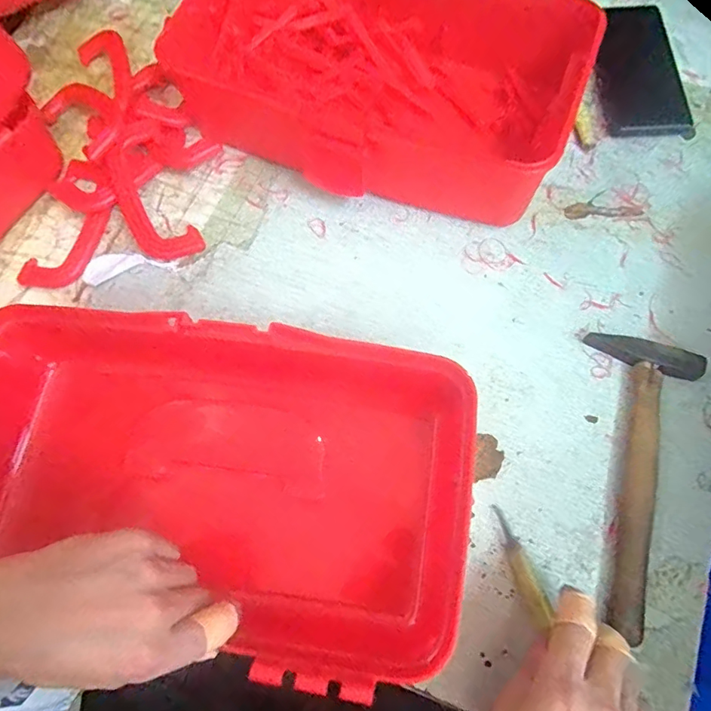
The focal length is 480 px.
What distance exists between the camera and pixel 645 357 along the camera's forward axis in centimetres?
38.0

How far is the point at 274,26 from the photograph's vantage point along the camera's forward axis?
51.2cm

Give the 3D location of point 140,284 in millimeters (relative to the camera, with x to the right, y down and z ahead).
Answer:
(-192, -62, 447)

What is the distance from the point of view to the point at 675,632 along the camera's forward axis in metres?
0.317

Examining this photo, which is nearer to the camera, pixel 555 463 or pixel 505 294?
pixel 555 463

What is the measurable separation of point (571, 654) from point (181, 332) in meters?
0.322

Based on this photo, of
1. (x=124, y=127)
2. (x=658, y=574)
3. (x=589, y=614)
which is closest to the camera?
(x=589, y=614)

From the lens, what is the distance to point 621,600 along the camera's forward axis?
317 millimetres

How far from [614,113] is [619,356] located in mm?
266

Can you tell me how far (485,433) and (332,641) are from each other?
18.7cm

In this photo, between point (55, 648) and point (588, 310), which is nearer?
point (55, 648)

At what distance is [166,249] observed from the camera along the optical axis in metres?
0.455

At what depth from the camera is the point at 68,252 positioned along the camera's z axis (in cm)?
46.4

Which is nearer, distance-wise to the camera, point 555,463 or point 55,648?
point 55,648

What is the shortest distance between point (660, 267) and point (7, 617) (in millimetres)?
518

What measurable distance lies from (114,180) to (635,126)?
50.3 cm

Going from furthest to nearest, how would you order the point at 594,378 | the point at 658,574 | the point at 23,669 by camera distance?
the point at 594,378, the point at 658,574, the point at 23,669

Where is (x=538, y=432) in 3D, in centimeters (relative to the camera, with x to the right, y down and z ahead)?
(14.7, 6.2, 37.7)

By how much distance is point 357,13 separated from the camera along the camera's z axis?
1.632 feet

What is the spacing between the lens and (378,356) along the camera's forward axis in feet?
1.121

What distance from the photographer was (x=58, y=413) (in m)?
0.419

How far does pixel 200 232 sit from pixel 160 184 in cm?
7.0

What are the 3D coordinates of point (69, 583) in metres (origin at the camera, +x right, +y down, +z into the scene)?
(-0.145, 0.116, 0.247)
